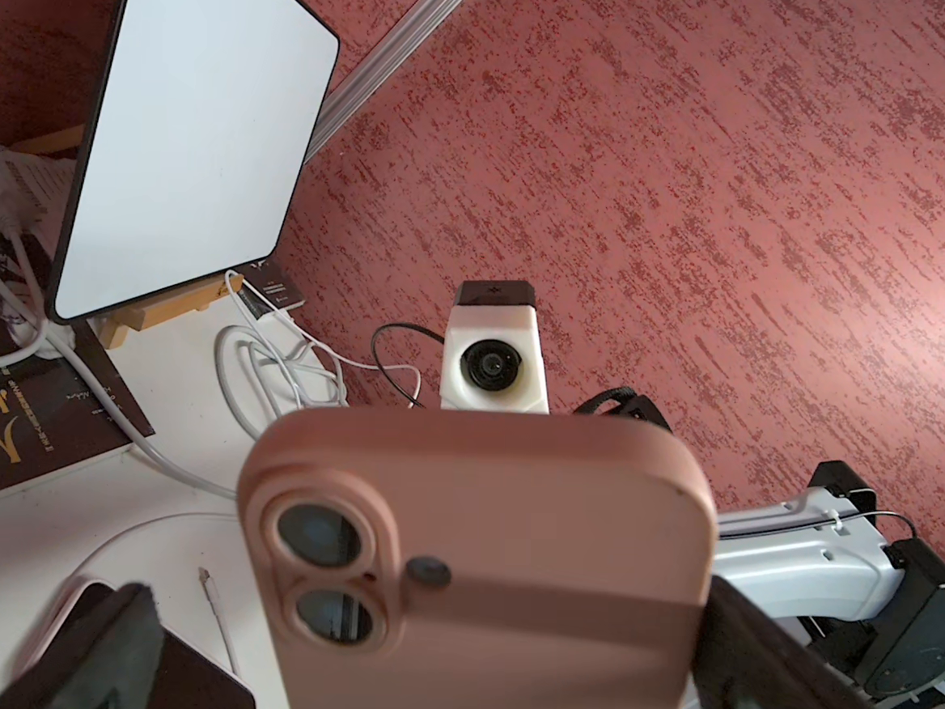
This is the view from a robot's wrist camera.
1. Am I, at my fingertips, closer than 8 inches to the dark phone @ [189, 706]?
No
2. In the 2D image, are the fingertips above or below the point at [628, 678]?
Above
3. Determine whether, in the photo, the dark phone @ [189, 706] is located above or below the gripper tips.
Below
